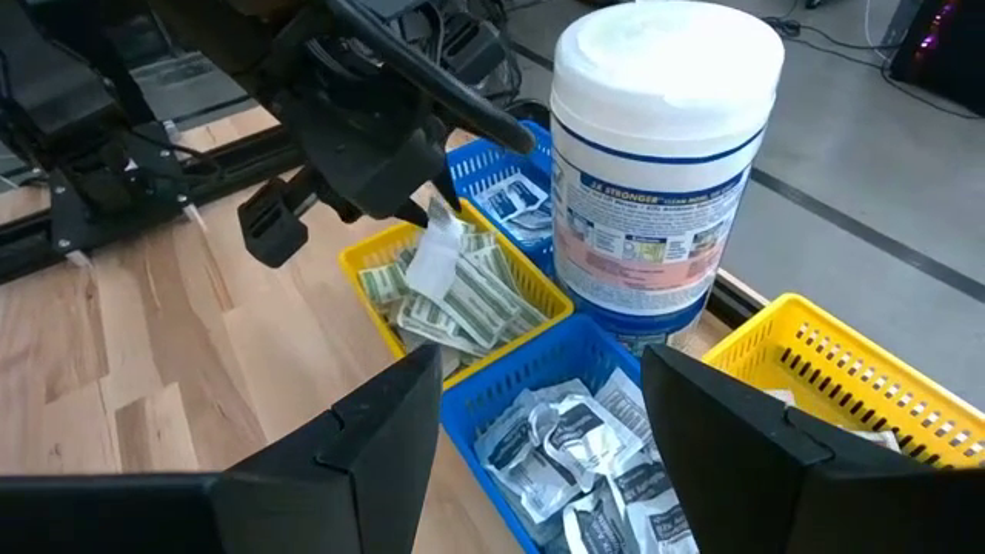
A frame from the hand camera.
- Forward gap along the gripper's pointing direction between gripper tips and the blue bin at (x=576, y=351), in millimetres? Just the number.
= 195
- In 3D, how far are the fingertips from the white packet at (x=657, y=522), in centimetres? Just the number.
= 18.6
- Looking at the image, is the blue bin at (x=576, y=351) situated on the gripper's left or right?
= right
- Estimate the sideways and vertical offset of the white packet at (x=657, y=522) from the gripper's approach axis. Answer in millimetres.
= 67 right; 147 down
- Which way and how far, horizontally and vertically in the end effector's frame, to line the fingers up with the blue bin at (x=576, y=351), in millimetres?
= 37 right; 105 down
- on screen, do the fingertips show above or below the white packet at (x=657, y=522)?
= above
